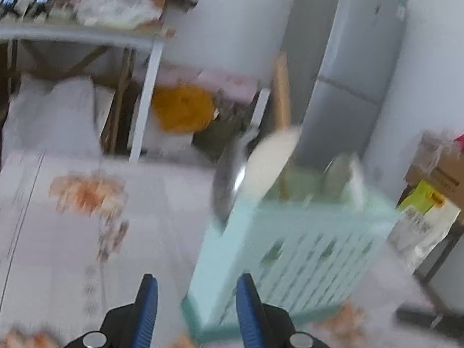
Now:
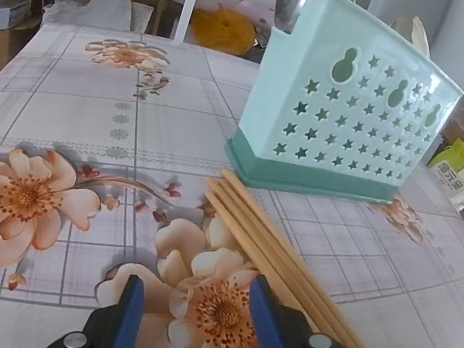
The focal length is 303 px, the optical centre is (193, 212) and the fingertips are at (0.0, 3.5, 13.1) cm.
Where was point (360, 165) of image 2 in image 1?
[299, 305]
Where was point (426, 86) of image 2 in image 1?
[357, 232]
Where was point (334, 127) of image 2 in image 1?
[270, 292]
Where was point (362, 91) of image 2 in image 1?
[293, 262]
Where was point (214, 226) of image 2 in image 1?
out of view
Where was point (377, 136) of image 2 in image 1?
[313, 282]
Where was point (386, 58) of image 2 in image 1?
[313, 232]
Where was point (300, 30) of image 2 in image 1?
[231, 233]
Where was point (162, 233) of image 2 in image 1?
out of view
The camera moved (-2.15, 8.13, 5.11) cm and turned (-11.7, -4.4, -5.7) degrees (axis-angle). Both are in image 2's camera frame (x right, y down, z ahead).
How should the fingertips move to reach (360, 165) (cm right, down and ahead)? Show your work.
Same point in image 1: (299, 305)
Lens distortion: too large to triangulate
Depth by eye ≈ 21.6 cm
Right of the camera ≈ 13.5 cm
Down from the camera ≈ -3.8 cm
Offset = (right, down, depth) - fingertips = (13.5, -3.8, 21.6) - (0.0, 3.5, 13.1) = (13.5, -7.3, 8.5) cm
Between the fingers? no
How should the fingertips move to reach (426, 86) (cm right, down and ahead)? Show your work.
Same point in image 1: (357, 232)
Lens distortion: too large to triangulate
Depth by eye ≈ 16.3 cm
Right of the camera ≈ 17.7 cm
Down from the camera ≈ -9.6 cm
Offset = (right, down, depth) - fingertips = (17.7, -9.6, 16.3) - (0.0, 3.5, 13.1) = (17.7, -13.1, 3.2) cm
Between the fingers? no
